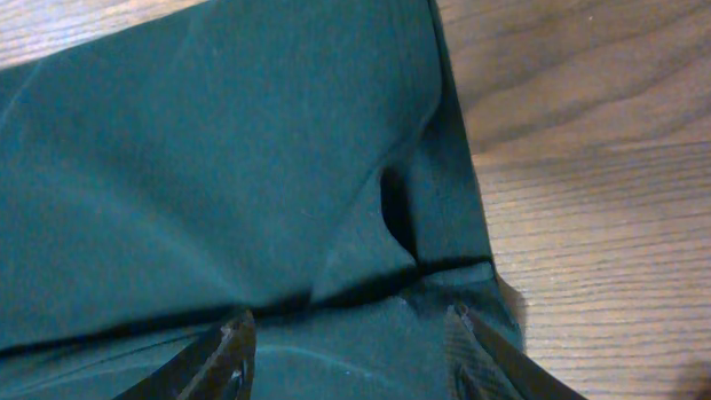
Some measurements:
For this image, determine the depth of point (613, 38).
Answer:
About 0.164 m
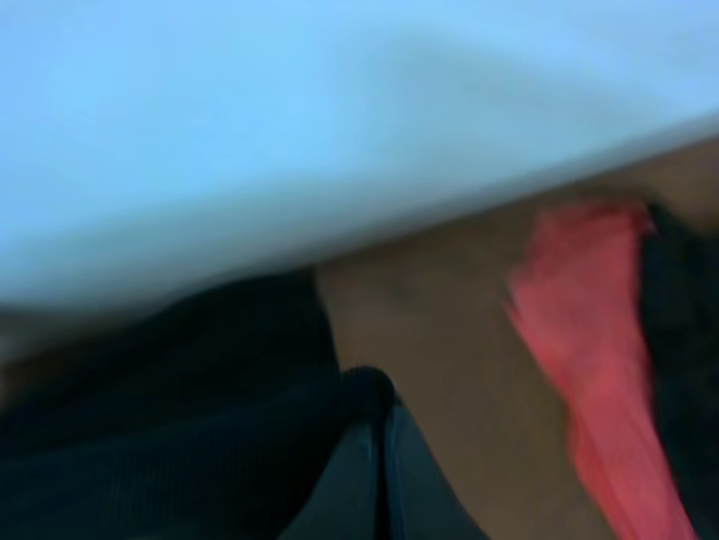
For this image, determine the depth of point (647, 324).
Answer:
About 0.399 m
